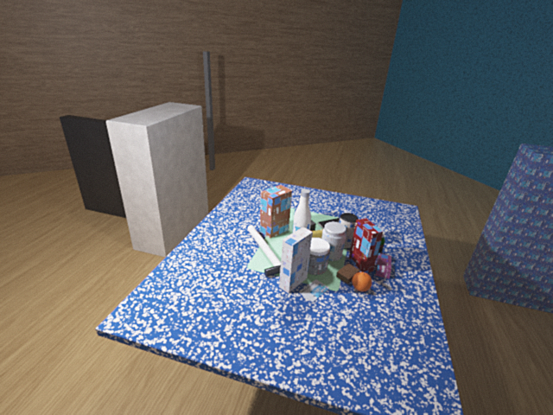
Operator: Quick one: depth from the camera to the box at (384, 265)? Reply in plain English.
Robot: In camera coordinates, the box at (384, 265) has a depth of 1.040 m.
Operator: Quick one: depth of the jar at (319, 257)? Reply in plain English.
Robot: In camera coordinates, the jar at (319, 257) has a depth of 0.988 m.
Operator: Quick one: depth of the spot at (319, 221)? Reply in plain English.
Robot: In camera coordinates, the spot at (319, 221) has a depth of 1.310 m.
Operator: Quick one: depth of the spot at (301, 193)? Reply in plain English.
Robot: In camera coordinates, the spot at (301, 193) has a depth of 1.045 m.
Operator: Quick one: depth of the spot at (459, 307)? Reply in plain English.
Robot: In camera coordinates, the spot at (459, 307) has a depth of 1.822 m.
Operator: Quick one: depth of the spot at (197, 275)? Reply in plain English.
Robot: In camera coordinates, the spot at (197, 275) has a depth of 1.001 m.
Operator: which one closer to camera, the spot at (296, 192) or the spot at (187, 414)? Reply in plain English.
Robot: Depth-wise, of the spot at (296, 192) and the spot at (187, 414), the nearer is the spot at (187, 414).
